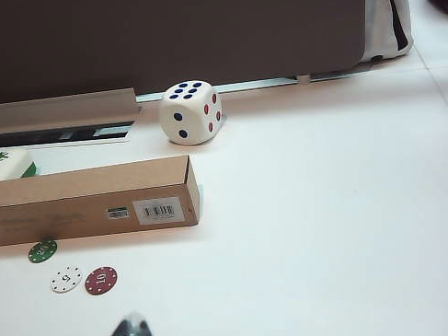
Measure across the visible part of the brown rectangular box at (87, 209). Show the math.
True size ≈ 8.8 cm
Opposite edges: (83, 170), (91, 235)
Size in pixels = √((91 - 83)² + (235 - 170)²) = 65 px
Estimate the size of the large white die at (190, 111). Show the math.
True size ≈ 10.8 cm
Opposite edges: (185, 81), (196, 144)
Size in pixels = √((196 - 185)² + (144 - 81)²) = 64 px
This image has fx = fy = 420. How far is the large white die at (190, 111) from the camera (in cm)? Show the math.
Depth = focal length · true size / size in pixels = 420 · 10.8 / 64 = 70.9 cm
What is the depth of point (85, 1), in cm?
75.8
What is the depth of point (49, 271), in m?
0.53
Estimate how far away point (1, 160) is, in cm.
67.3
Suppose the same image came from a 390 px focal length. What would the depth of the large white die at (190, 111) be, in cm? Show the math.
Depth = focal length · true size / size in pixels = 390 · 10.8 / 64 = 65.8 cm
